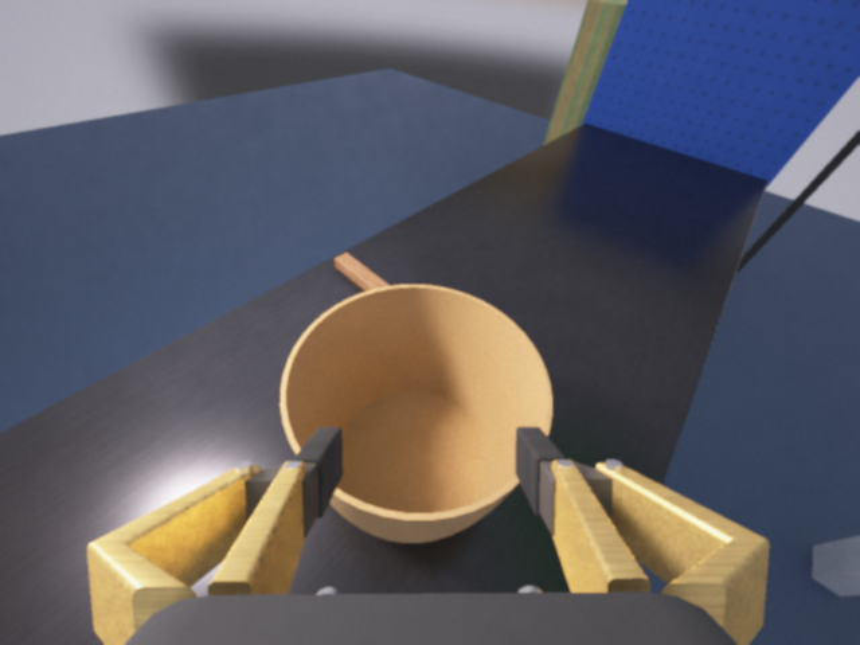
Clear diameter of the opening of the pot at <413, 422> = 20 centimeters
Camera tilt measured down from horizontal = 47 degrees
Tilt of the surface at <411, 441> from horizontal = 0 degrees
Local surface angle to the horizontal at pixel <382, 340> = 85 degrees
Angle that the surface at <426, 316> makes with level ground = 88 degrees
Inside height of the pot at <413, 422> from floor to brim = 16 centimeters
